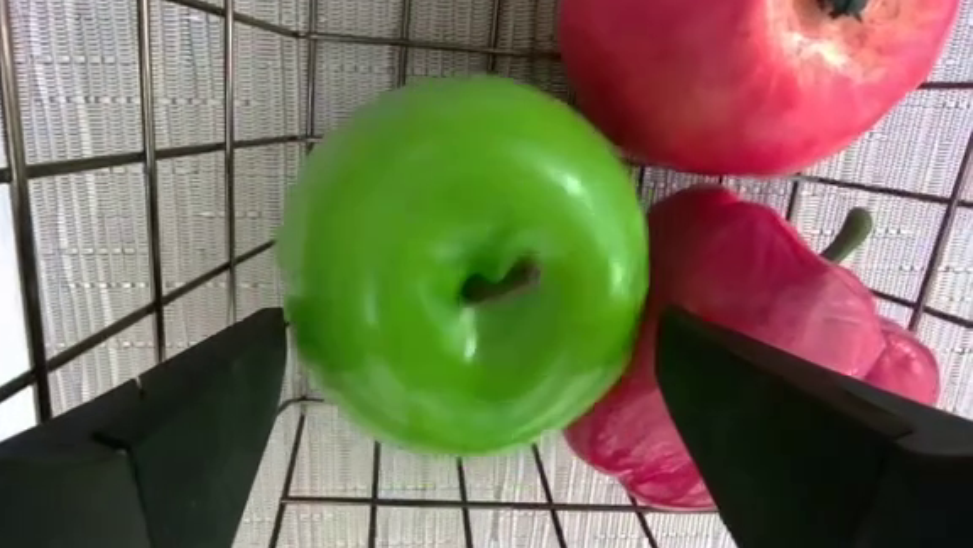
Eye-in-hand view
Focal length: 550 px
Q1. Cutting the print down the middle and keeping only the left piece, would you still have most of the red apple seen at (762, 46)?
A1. no

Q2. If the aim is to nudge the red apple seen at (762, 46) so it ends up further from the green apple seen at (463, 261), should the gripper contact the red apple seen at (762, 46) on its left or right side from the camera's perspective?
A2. left

